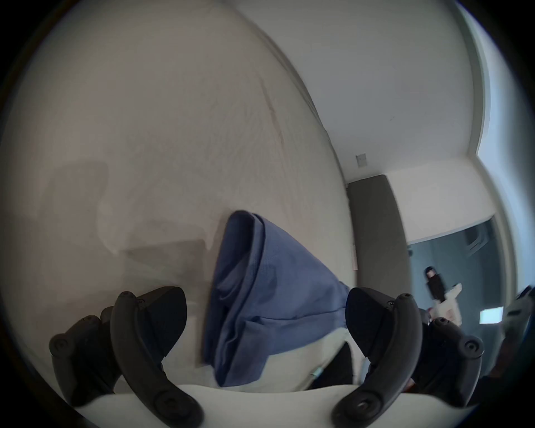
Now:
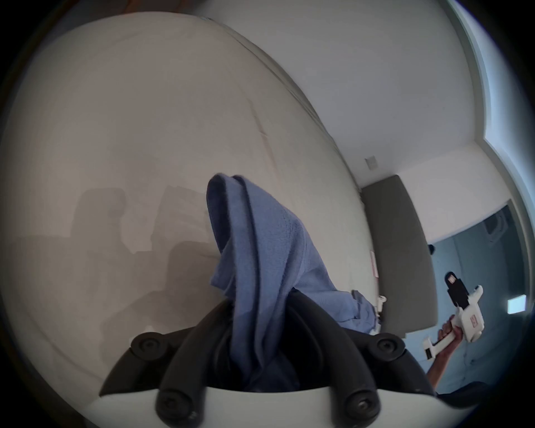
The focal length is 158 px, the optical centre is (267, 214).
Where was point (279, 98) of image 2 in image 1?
[283, 83]
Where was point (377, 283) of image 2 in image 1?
[356, 275]
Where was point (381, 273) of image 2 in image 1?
[360, 266]
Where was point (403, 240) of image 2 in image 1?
[385, 238]
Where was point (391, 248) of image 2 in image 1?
[373, 244]
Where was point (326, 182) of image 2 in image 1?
[320, 170]
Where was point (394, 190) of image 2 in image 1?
[380, 189]
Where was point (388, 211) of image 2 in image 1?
[372, 209]
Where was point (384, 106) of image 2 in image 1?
[381, 108]
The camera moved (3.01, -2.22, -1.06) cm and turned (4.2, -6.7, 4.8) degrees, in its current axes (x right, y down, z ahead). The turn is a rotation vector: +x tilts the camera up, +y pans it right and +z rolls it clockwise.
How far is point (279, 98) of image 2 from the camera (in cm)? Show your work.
In image 1: (283, 83)
Lens distortion: too large to triangulate
Depth ~ 50.0 cm
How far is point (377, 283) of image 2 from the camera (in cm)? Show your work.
In image 1: (356, 275)
Lens distortion: too large to triangulate
Depth ~ 99.9 cm
